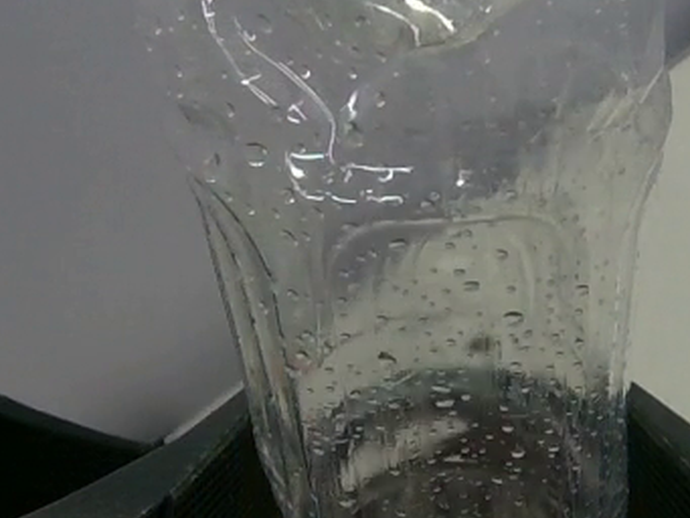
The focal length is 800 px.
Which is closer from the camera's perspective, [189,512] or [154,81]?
[189,512]

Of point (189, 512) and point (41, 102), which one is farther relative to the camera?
point (41, 102)

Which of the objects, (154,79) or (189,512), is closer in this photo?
(189,512)

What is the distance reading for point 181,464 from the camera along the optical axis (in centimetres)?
10.3

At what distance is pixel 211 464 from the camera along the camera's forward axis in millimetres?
105

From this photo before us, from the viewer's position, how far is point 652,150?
59.7 centimetres

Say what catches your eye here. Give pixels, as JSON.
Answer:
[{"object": "wet bottle", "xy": [425, 326]}]

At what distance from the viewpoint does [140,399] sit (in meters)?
0.686

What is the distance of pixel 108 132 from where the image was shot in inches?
21.05

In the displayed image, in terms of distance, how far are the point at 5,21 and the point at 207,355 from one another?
313 mm

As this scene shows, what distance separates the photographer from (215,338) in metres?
0.680

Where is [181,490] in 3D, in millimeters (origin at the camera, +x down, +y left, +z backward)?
(27, 19, -95)

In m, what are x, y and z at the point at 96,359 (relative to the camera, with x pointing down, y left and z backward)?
(0.078, 0.190, -0.642)

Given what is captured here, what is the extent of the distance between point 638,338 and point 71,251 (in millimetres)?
397

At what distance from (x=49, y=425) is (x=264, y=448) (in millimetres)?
191

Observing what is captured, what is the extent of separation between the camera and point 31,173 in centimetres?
52.9

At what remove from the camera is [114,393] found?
66.9cm

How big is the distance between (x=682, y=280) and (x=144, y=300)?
40.0 centimetres
